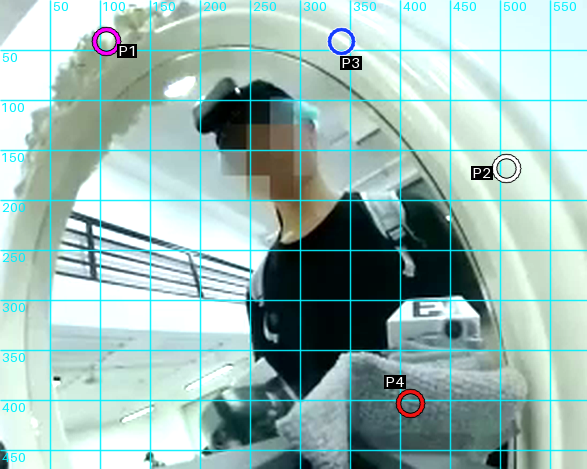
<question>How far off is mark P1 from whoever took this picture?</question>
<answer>12.4 inches</answer>
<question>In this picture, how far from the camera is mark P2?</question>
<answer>4.4 inches</answer>
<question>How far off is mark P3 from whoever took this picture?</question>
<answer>6.9 inches</answer>
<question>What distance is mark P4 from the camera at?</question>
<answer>3.4 inches</answer>
